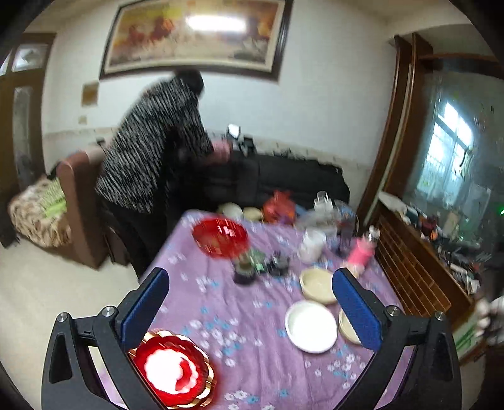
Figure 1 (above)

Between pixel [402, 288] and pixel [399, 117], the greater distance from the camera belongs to pixel [399, 117].
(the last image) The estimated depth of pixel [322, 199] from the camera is 1.60 m.
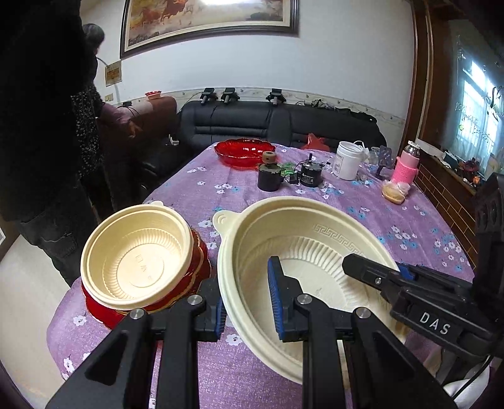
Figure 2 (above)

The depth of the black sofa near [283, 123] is 1.39 m.
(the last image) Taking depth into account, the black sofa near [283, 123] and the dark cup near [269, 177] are 1.13 m apart.
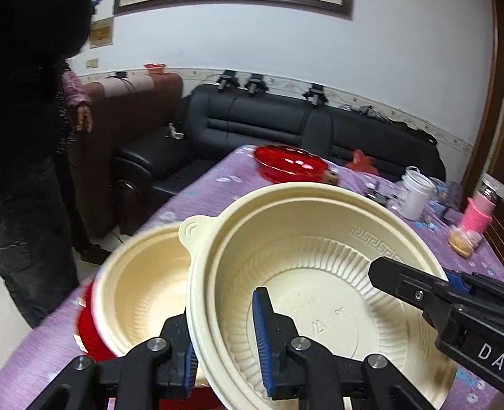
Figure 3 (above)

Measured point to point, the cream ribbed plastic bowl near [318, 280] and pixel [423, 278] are 0.07 m apart.
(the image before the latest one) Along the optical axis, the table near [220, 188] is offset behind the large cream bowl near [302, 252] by 0.31 m.
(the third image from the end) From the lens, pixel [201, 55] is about 1.25 m away.
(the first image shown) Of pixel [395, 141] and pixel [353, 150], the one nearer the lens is pixel [395, 141].
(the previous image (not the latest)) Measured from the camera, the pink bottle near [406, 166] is 0.45 m away.
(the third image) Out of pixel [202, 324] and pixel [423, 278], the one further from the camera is pixel [423, 278].
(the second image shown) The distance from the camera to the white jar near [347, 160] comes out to 0.52 m.
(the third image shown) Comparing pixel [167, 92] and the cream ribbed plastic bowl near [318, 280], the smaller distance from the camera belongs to the cream ribbed plastic bowl near [318, 280].
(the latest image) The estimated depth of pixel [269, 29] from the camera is 1.45 m.
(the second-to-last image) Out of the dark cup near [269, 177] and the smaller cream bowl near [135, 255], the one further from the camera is the dark cup.
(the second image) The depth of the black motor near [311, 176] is 0.50 m.
